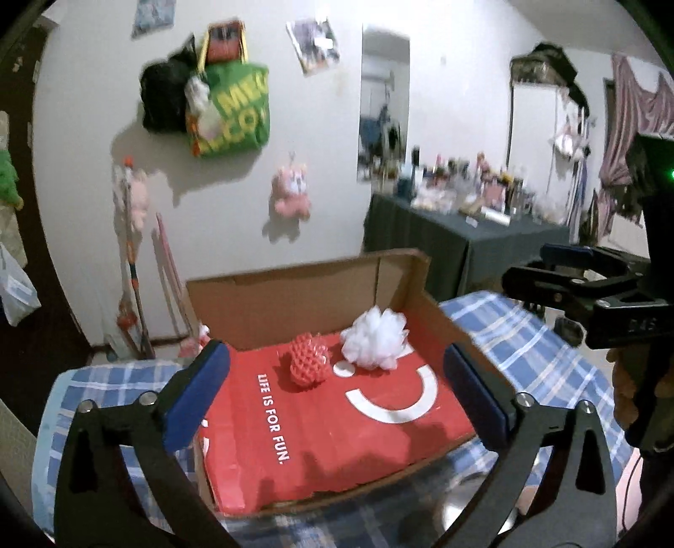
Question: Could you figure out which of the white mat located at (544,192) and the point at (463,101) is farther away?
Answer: can't see any white mat

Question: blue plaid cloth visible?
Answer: yes

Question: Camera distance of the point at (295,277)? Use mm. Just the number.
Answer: 356

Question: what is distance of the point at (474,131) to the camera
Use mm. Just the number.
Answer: 1379

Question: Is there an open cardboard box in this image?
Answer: yes

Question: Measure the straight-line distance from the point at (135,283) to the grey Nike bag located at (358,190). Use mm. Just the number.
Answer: not in frame

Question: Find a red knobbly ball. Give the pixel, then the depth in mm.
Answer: (307,365), 311 mm

